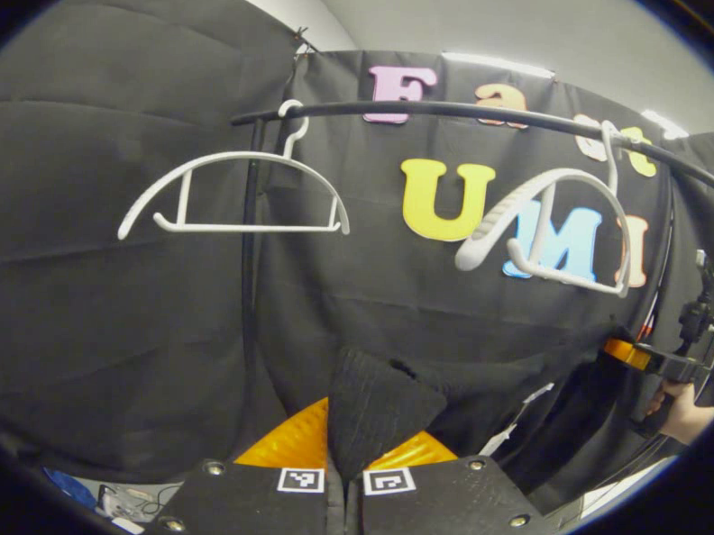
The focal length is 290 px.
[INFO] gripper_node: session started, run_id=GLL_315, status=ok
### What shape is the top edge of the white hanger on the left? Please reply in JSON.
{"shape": "curved arch"}

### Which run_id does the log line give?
The run_id in the log line is GLL_315.

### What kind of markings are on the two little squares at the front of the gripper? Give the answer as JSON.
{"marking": "black and white square fiducial patterns"}

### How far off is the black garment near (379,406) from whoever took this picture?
4.3 inches

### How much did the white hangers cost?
The photo can't tell me what the hangers cost.

